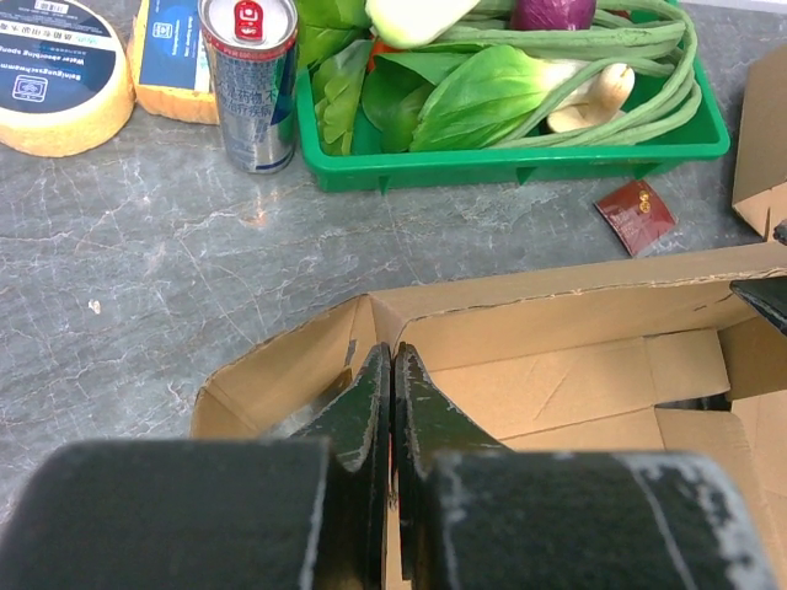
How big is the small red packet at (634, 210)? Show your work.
True size ≈ 5.8 cm
Endpoints: (619, 190), (656, 240)
Size in pixels = √((656 − 619)² + (240 − 190)²) = 62 px
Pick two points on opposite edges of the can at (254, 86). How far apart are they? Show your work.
True size ≈ 4.8 cm
Endpoints: (213, 86), (293, 86)
Size in pixels = 293 − 213 = 80 px
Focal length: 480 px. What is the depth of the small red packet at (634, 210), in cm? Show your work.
Distance = focal length × true size ÷ size in pixels = 480 × 5.8 ÷ 62 = 44.9 cm
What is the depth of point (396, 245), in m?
0.389
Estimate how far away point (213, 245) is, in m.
0.356
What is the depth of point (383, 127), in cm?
40.7
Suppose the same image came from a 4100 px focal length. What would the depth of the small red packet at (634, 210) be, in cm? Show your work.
Distance = focal length × true size ÷ size in pixels = 4100 × 5.8 ÷ 62 = 383.5 cm
